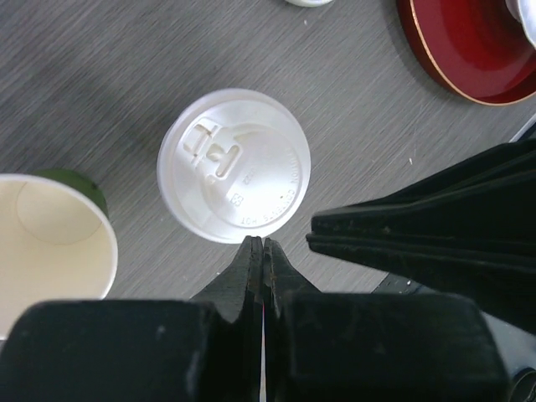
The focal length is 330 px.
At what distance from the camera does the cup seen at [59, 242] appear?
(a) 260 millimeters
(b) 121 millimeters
a
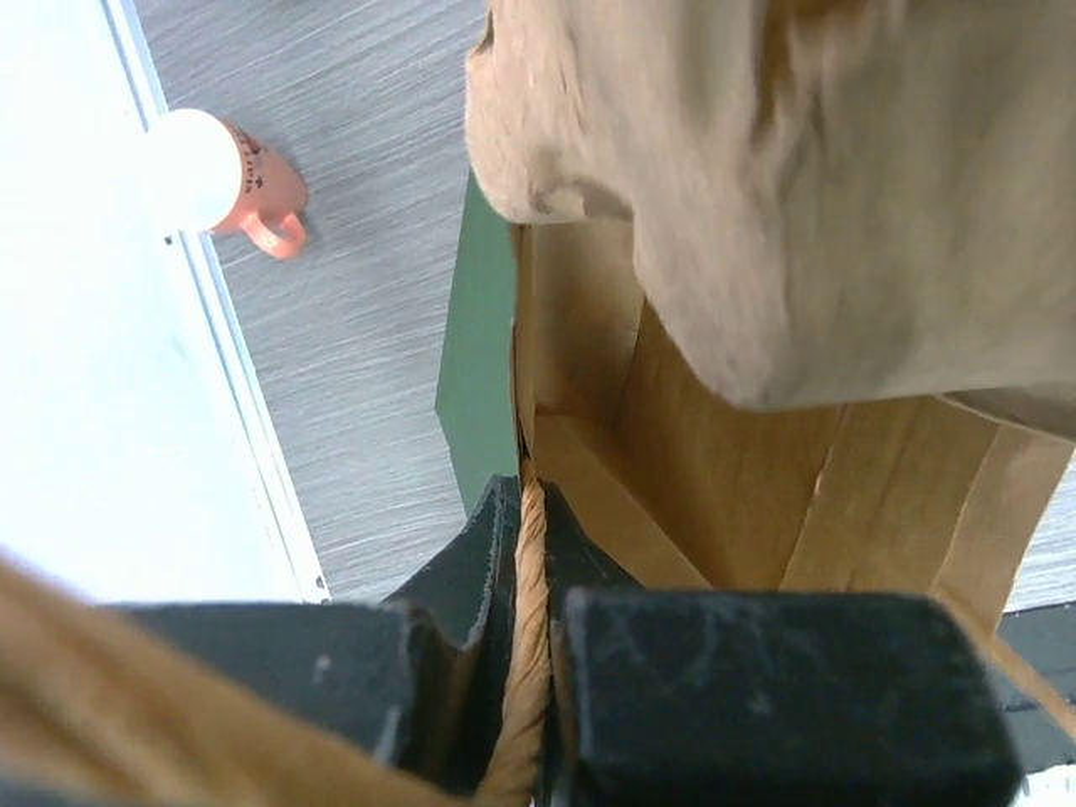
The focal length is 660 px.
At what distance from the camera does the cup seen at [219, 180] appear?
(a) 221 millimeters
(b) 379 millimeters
b
